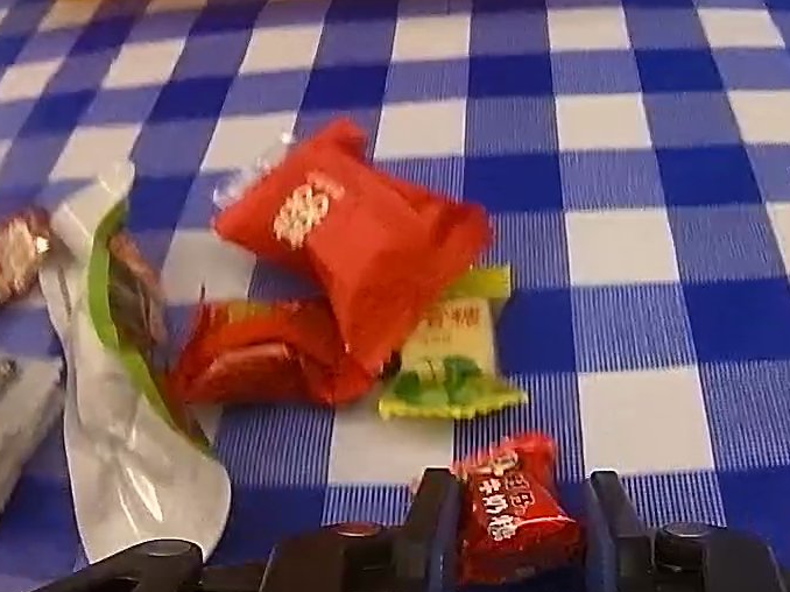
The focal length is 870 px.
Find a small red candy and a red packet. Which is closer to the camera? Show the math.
Small red candy: at (514, 526), depth ≈ 13.8 cm
Red packet: at (372, 237), depth ≈ 19.2 cm
Depths: 13.8 < 19.2
Answer: small red candy
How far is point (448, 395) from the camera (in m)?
0.188
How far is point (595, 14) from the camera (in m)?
0.310
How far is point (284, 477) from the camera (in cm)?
18.3
